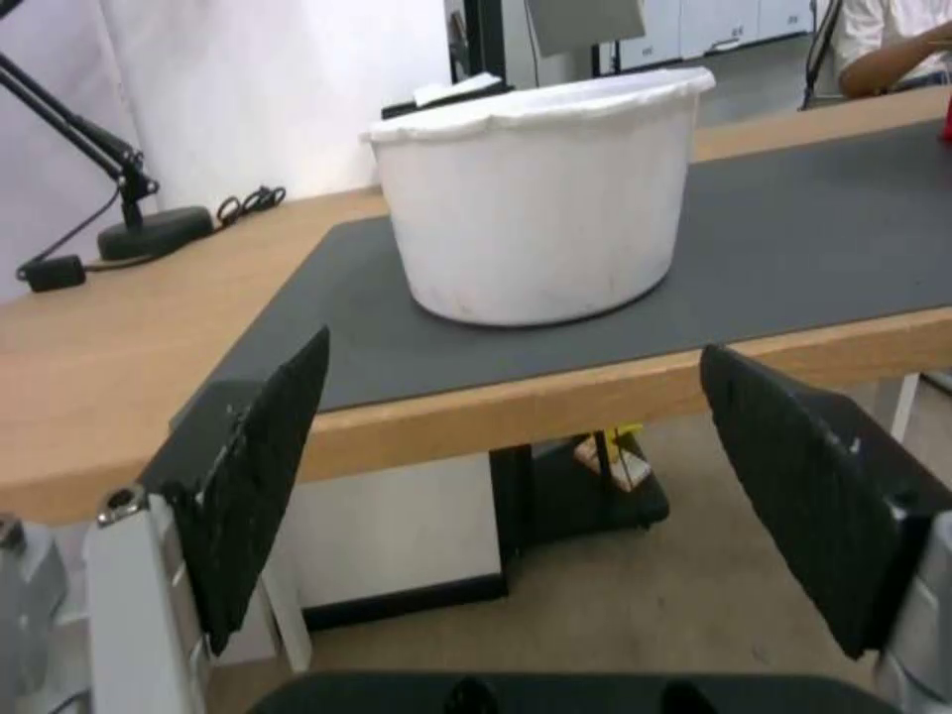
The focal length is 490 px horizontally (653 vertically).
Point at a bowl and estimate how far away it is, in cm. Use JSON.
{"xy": [541, 193], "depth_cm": 25.8}
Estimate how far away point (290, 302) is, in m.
0.41
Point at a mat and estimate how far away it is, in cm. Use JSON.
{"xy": [793, 237], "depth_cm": 36.2}
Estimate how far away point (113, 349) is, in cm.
38.9
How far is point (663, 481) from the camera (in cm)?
142.4
